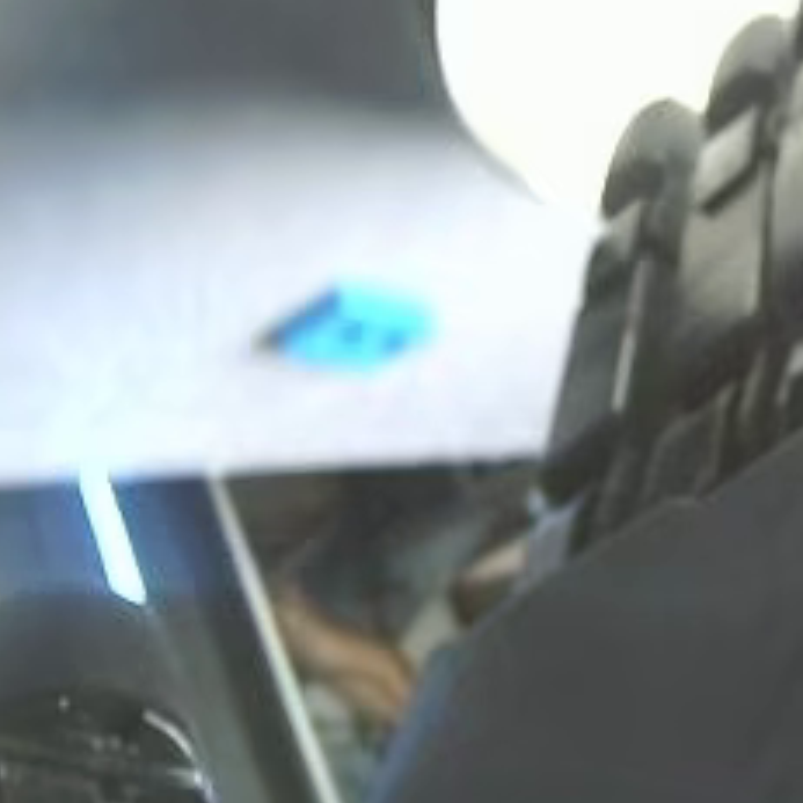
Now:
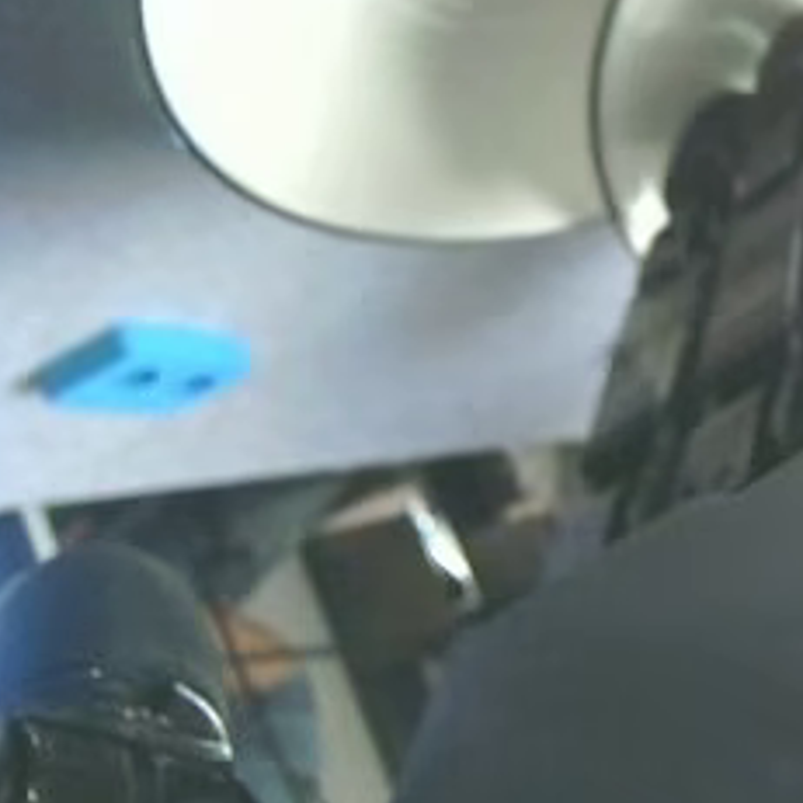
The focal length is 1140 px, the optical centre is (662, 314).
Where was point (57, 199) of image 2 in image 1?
[303, 168]
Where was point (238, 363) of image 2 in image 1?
[423, 327]
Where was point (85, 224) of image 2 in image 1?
[320, 190]
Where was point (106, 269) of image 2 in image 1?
[331, 233]
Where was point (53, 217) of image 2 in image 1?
[299, 183]
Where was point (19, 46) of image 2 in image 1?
[291, 38]
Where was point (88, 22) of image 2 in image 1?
[337, 18]
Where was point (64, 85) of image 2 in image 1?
[317, 69]
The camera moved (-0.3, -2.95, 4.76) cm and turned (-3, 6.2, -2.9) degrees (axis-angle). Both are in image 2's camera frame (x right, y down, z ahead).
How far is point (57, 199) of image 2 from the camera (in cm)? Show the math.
In image 1: (303, 168)
Lens distortion: small
Without the rotation = (303, 168) rotated by (3, -6.2, 2.9) degrees = (168, 77)
Parallax in y = 77 − 199 = -122 px
Pixels from centre = 77 − 314 = -237 px
Depth = (focal length × move down − pixels from centre × move ahead) / parallax = (1140 × (-2.95) − (-237) × 4.76) / (-122) = (-3363 − (-1128.12)) / (-122) = -2234.88 / (-122) = 18.3 cm
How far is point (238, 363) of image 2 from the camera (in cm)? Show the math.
In image 1: (423, 327)
Lens distortion: small
Without the rotation = (423, 327) rotated by (3, -6.2, 2.9) degrees = (292, 251)
Parallax in y = 251 − 363 = -112 px
Pixels from centre = 251 − 314 = -63 px
Depth = (focal length × move down − pixels from centre × move ahead) / parallax = (1140 × (-2.95) − (-63) × 4.76) / (-112) = (-3363 − (-299.88)) / (-112) = -3063.12 / (-112) = 27.3 cm
